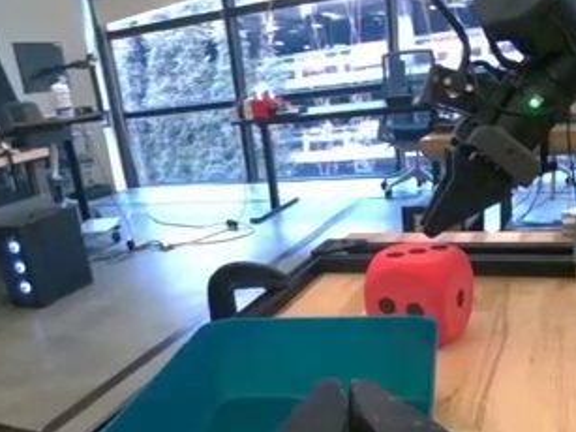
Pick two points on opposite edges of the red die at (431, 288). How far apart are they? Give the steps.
Actual size ~ 10.7 cm
Endpoints: (370, 263), (472, 305)
Size in the image = sqrt((472 - 370)**2 + (305 - 263)**2) = 110 px
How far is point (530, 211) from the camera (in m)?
3.01
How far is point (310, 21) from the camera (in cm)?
454.0
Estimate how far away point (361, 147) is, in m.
4.80
